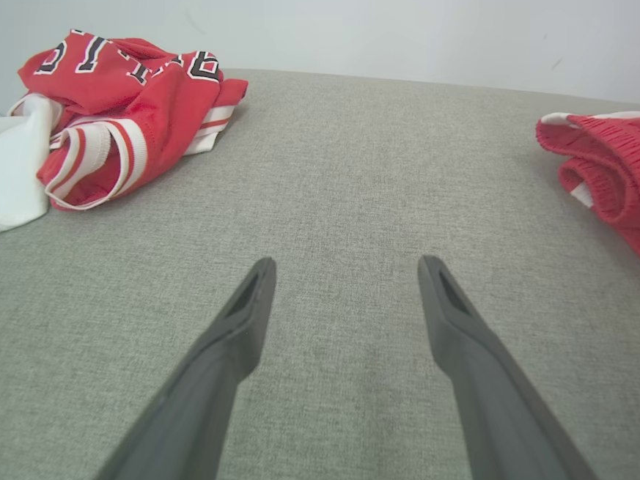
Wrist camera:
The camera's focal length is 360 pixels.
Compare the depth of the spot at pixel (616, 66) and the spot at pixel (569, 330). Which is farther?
Looks like the spot at pixel (616, 66).
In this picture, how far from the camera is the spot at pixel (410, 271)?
Approximately 0.190 m.
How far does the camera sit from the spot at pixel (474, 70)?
Its depth is about 0.554 m.
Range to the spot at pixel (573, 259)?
Close to 0.190 m.
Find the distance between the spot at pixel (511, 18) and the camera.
Close to 0.504 m.
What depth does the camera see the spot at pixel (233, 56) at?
Maybe 0.603 m.
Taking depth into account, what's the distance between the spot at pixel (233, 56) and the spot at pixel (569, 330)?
Straight line: 0.622 m.
